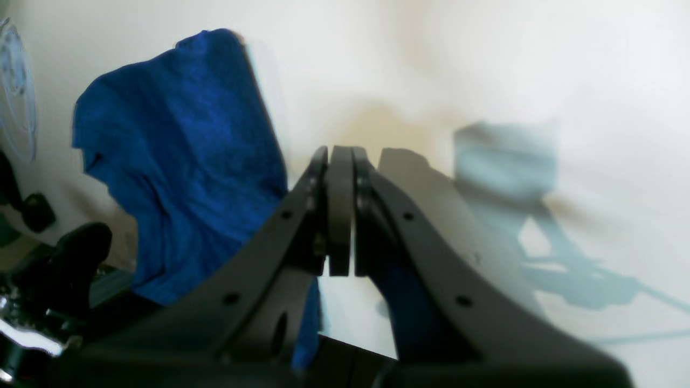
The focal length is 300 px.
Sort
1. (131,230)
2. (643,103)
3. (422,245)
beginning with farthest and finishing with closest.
1. (131,230)
2. (643,103)
3. (422,245)

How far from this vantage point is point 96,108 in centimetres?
20.3

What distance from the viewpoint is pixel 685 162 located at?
0.111 m

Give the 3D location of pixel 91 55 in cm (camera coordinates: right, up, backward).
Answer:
(-24.4, 13.3, -27.9)

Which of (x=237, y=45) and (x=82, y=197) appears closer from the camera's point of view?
(x=237, y=45)

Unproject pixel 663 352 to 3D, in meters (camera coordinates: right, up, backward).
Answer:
(0.151, -0.075, -0.137)

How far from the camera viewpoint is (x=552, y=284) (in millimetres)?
151

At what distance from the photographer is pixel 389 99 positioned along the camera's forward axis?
0.517 ft

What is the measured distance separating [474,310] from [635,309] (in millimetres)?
142

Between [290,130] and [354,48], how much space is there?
0.220 feet

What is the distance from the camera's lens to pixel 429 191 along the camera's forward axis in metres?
0.165

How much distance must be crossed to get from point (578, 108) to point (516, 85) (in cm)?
2.6

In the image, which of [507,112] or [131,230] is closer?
[507,112]

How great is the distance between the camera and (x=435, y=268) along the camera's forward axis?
0.212 ft

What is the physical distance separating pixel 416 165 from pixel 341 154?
0.064 m

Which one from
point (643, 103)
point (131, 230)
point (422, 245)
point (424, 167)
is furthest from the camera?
point (131, 230)

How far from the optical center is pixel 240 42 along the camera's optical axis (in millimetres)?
188

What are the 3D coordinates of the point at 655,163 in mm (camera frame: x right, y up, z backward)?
(123, 12, -115)

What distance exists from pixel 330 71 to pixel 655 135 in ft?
0.486

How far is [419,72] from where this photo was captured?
146 mm

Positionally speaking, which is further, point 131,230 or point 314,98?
point 131,230

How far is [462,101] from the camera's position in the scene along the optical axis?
14.1 cm

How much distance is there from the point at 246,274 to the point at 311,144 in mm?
138
